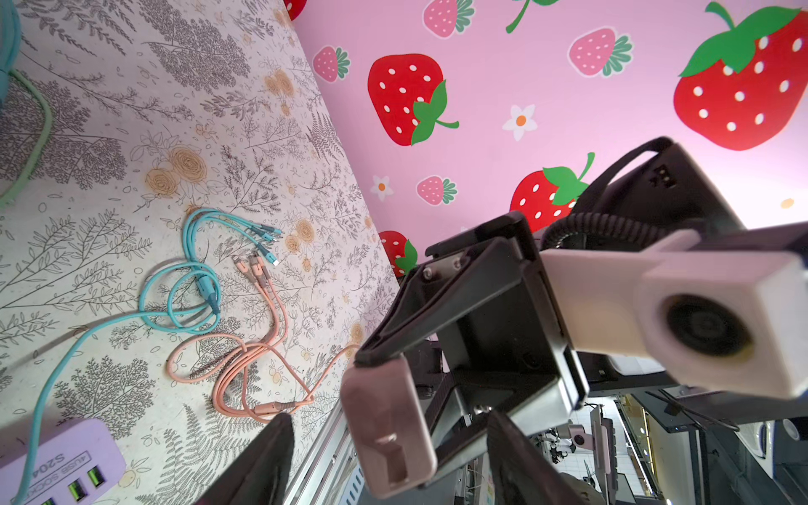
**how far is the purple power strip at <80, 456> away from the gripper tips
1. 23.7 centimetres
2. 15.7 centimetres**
1.

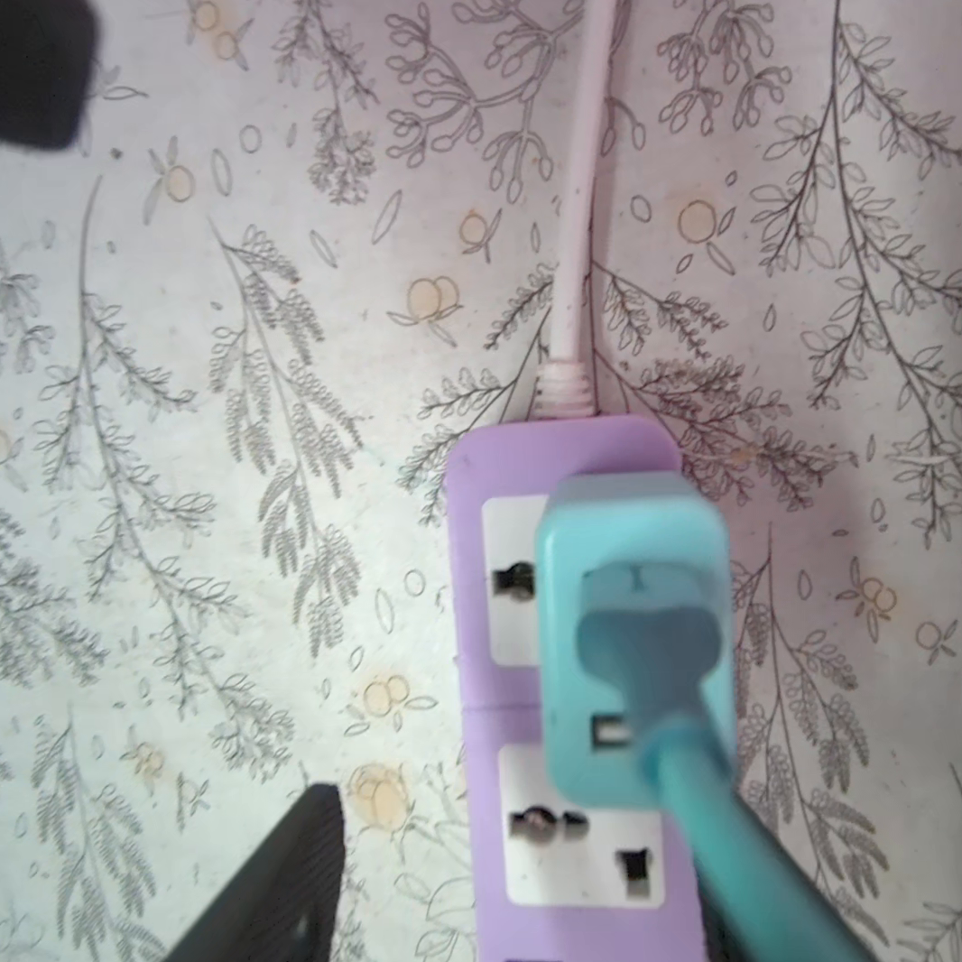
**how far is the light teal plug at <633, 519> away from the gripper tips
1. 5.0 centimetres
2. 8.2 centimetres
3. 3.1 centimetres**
1.

